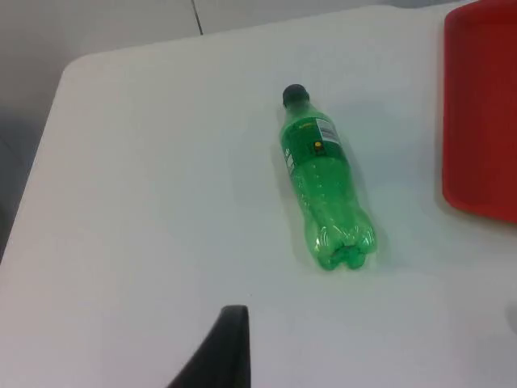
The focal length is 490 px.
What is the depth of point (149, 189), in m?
0.557
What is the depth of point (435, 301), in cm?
42.5
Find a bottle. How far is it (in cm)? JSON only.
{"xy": [340, 234], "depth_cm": 42.6}
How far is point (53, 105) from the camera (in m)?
0.686
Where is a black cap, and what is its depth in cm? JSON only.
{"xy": [295, 92], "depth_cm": 56.4}
